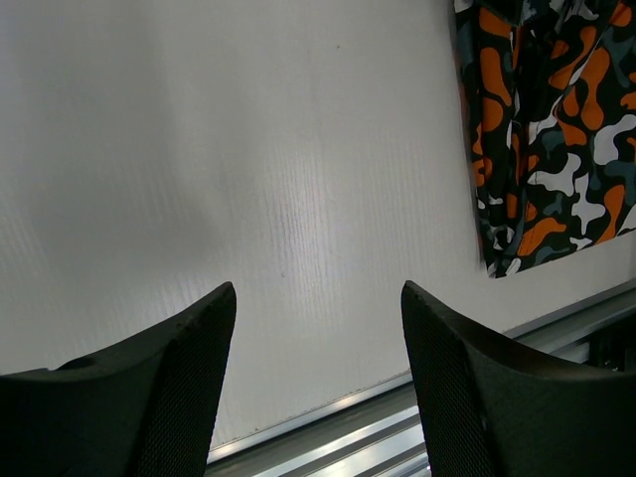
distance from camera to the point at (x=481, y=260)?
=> About 292 millimetres.
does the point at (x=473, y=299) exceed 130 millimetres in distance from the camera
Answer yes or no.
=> Yes.
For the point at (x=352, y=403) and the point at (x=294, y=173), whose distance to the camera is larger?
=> The point at (x=352, y=403).
